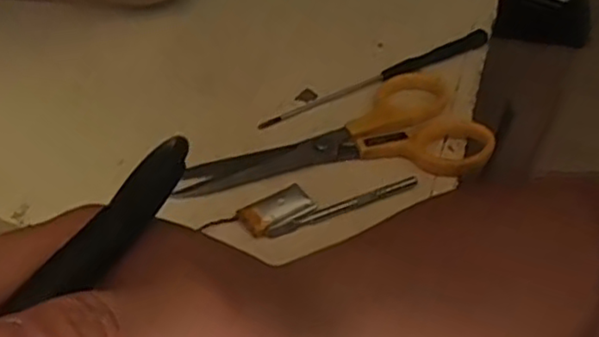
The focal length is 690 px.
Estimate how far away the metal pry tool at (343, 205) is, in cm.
38.5
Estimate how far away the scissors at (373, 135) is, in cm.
42.3
